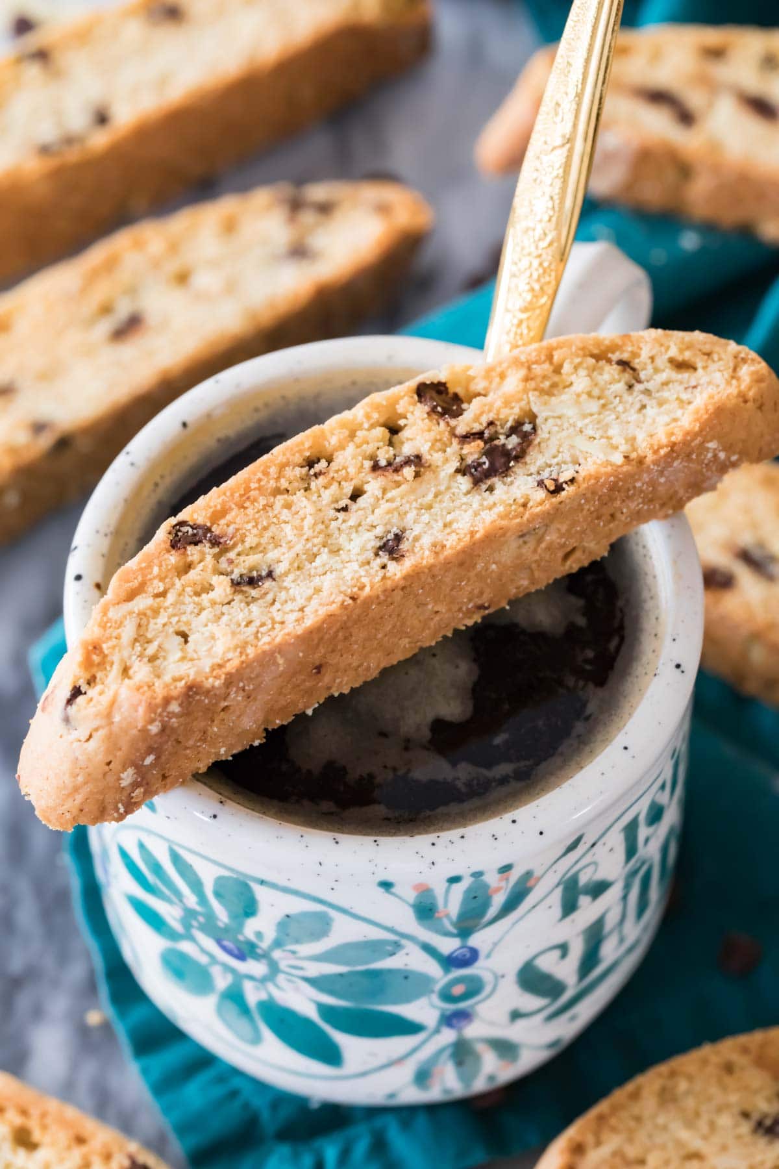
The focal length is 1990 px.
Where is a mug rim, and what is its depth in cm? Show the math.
Pixel: (489, 830)
Endpoints: (116, 461), (648, 769)
Span in the image = sqrt((648 - 116)**2 + (769 - 461)**2) = 615 px
Actual span ~ 8.3 cm
Distance from the camera = focal length * actual span / span in the image = 1990 * 8.3 / 615 = 26.9 cm
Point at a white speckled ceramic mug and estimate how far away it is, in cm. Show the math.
Pixel: (393, 904)
Endpoints: (322, 343), (428, 1097)
Span in the image = sqrt((428 - 322)**2 + (1097 - 343)**2) = 761 px
Actual span ~ 10.6 cm
Distance from the camera = focal length * actual span / span in the image = 1990 * 10.6 / 761 = 27.7 cm
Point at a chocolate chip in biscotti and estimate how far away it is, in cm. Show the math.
Pixel: (501, 454)
Endpoints: (470, 478), (534, 426)
Span in the image = sqrt((534 - 470)**2 + (478 - 426)**2) = 82 px
Actual span ~ 1.1 cm
Distance from the camera = focal length * actual span / span in the image = 1990 * 1.1 / 82 = 26.7 cm
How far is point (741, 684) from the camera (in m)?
0.370
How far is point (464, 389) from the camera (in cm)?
26.6
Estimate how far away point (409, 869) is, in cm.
25.3
